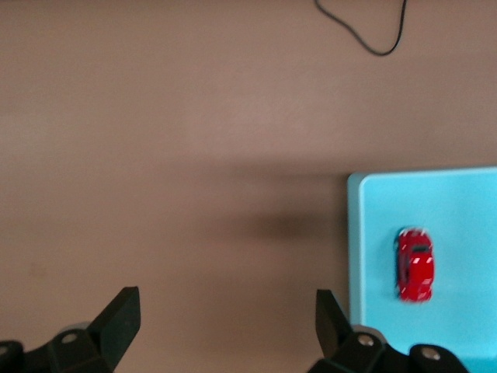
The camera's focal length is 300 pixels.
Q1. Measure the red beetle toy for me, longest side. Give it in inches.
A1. I'd put the red beetle toy at 4.2 inches.

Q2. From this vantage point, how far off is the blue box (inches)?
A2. Estimated at 17.0 inches.

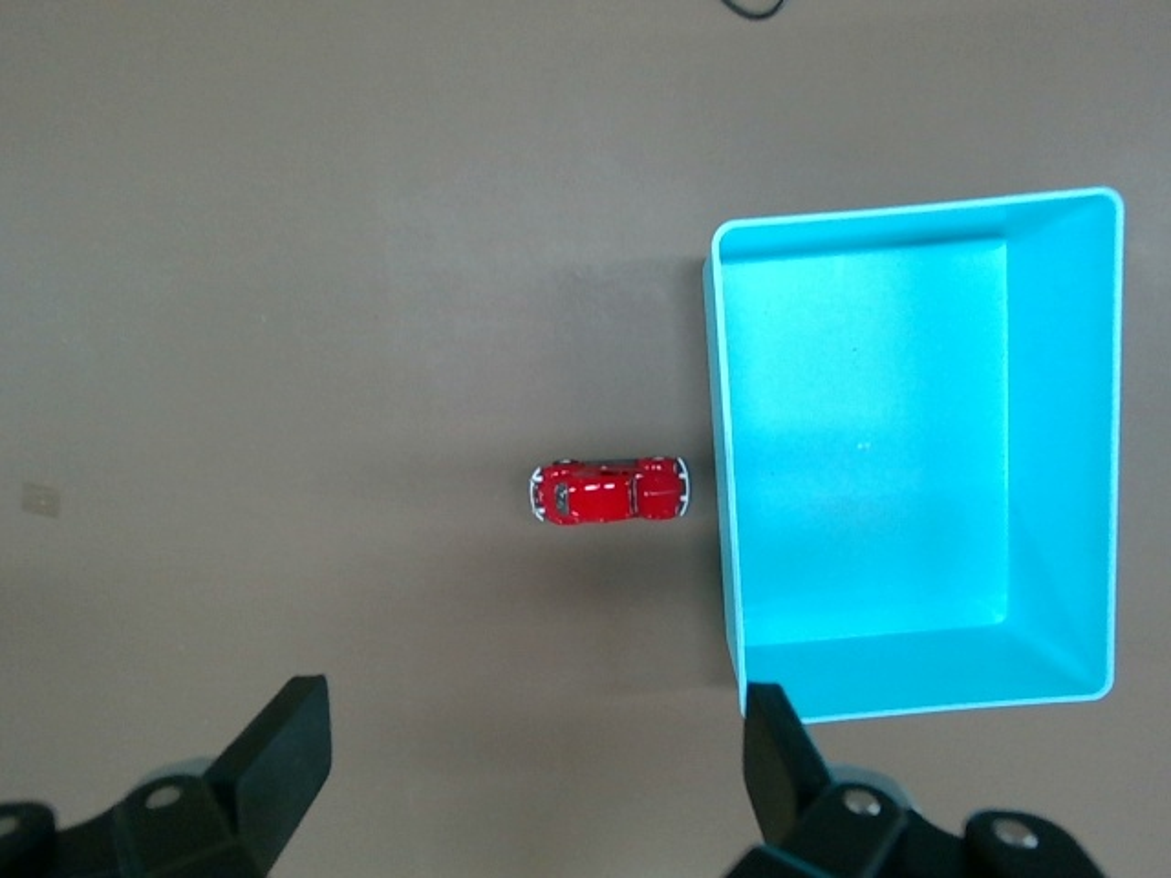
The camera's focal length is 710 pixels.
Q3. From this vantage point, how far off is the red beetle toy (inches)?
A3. Estimated at 19.1 inches.

